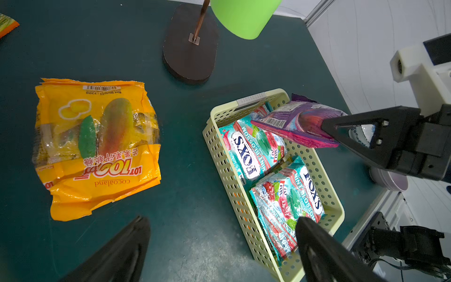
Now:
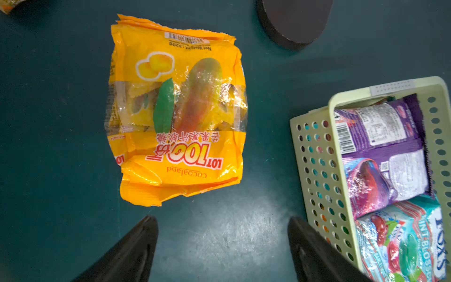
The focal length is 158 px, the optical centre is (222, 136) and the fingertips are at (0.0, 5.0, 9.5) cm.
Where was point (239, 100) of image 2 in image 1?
[149, 122]
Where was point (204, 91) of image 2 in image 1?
[120, 121]
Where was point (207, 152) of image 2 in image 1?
[130, 165]
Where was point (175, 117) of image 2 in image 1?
[99, 143]
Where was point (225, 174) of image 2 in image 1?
[146, 177]
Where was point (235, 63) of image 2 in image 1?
[142, 98]
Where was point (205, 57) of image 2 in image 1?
[116, 97]
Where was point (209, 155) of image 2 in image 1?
[132, 166]
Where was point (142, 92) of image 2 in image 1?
[66, 129]
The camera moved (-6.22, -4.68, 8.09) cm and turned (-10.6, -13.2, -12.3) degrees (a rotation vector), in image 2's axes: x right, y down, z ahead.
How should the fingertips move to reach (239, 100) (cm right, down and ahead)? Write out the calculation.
Match in image 1: (149, 122)
Lens distortion: small
Corrected for the turn = (149, 122) rotated by (10.6, 13.2, 12.3) degrees = (195, 83)
Disparity in x = 195 - 239 = -44 px
Pixels from centre = 195 - 222 = -27 px
Depth = (focal length × move right - pixels from centre × move ahead) / disparity = (158 × (-6.22) - (-27) × 8.09) / (-44) = (-982.76 - (-218.43)) / (-44) = -764.33 / (-44) = 17.4 cm
Right of the camera ≈ 1.8 cm
Down from the camera ≈ -3.8 cm
From the fingertips = (right, down, depth) - fingertips = (1.8, -3.8, 17.4) - (0.0, 5.0, 9.5) = (1.8, -8.8, 7.9) cm
Between the fingers? no
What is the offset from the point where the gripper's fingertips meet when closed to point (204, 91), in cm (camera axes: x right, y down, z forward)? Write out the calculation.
Match in image 1: (120, 121)
Lens distortion: small
Corrected for the turn = (120, 121) rotated by (10.6, 13.2, 12.3) degrees = (170, 77)
Disparity in x = 170 - 204 = -34 px
Pixels from centre = 170 - 222 = -52 px
Depth = (focal length × move right - pixels from centre × move ahead) / disparity = (158 × (-6.22) - (-52) × 8.09) / (-34) = (-982.76 - (-420.68)) / (-34) = -562.08 / (-34) = 16.5 cm
Right of the camera ≈ -1.9 cm
Down from the camera ≈ -4.4 cm
From the fingertips = (right, down, depth) - fingertips = (-1.9, -4.4, 16.5) - (0.0, 5.0, 9.5) = (-1.9, -9.4, 7.0) cm
Between the fingers? no
